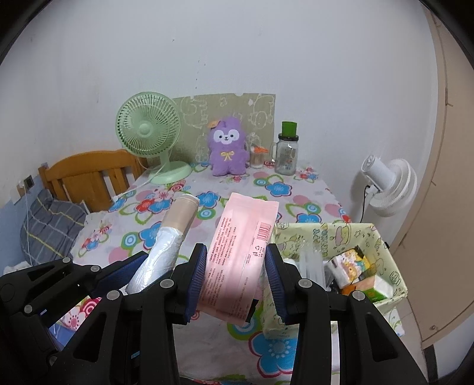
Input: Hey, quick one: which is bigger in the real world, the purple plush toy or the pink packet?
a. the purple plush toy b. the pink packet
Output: a
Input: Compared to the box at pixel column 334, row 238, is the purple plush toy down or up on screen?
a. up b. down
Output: a
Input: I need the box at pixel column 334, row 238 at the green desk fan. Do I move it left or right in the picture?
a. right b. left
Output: b
